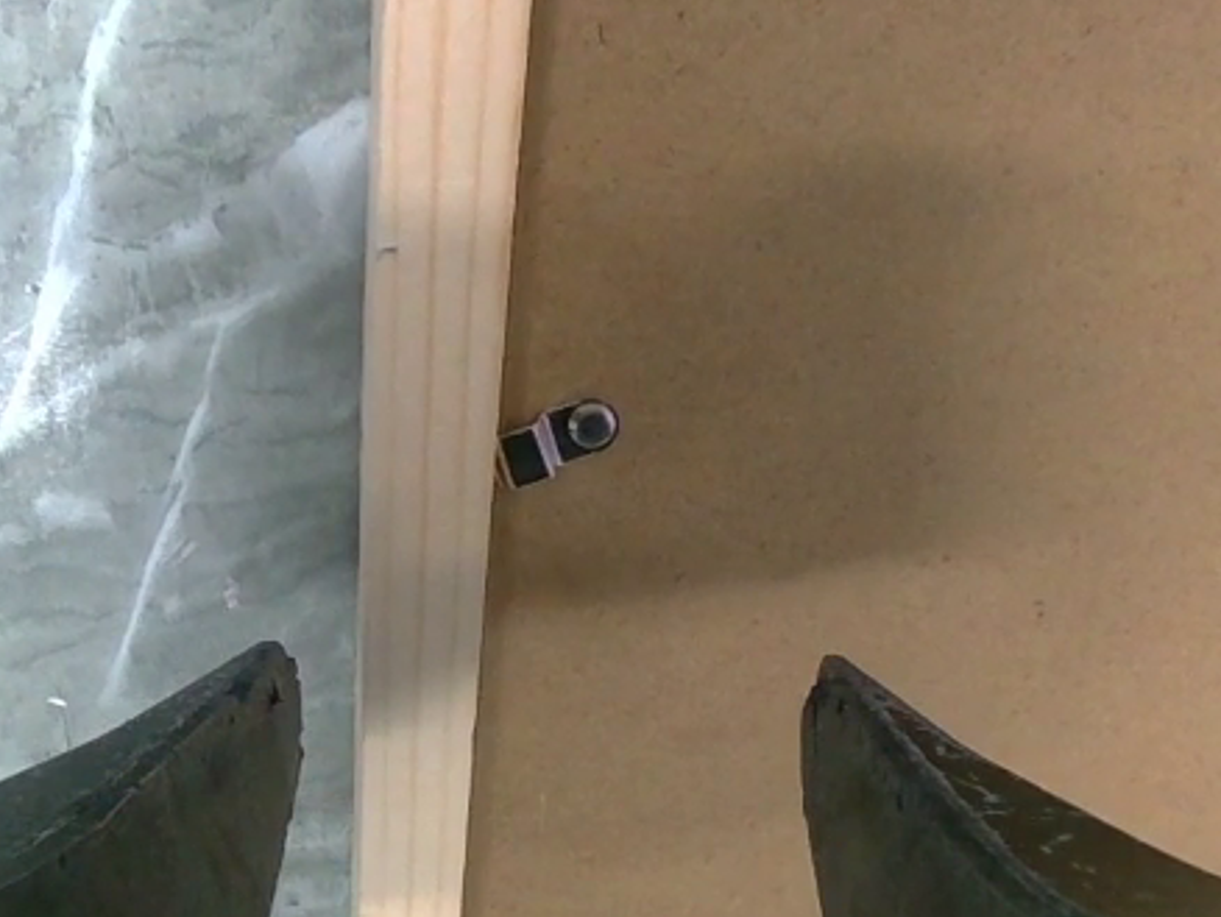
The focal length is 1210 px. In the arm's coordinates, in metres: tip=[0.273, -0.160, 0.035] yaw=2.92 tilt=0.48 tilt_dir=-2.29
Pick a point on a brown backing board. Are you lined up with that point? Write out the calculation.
Brown backing board: at (1147, 257)
Spot straight below the gripper: (518, 590)
Error right in the picture: about 0.085 m
Error up in the picture: about 0.044 m
Picture right, in the arm's axes = (cos(yaw), sin(yaw)) = (cos(2.92), sin(2.92)) = (-0.976, 0.220)
Picture up, in the arm's axes = (-sin(yaw), cos(yaw)) = (-0.220, -0.976)
Move = error right * picture right + error up * picture up = 0.085 * (-0.976, 0.220) + 0.044 * (-0.220, -0.976) = (-0.093, -0.024) m
Goal = tip + move = (0.273, -0.160) + (-0.093, -0.024) = (0.180, -0.184) m
Length of the move = sqrt((-0.093)^2 + (-0.024)^2) = 0.096 m
Lined up (within 0.02 m)? 0.096 >= 0.02, so no
